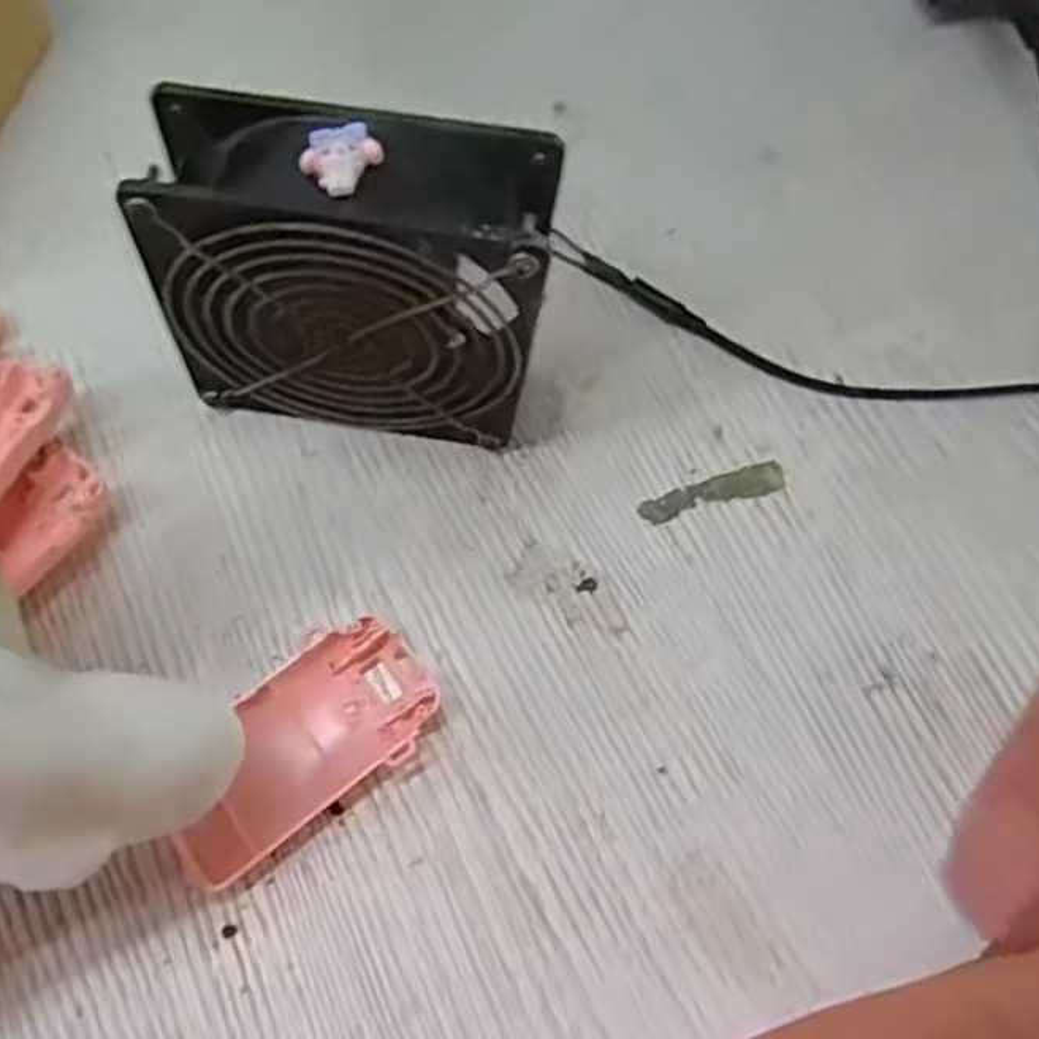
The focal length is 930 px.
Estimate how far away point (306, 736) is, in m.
0.300
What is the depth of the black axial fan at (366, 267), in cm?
30.7
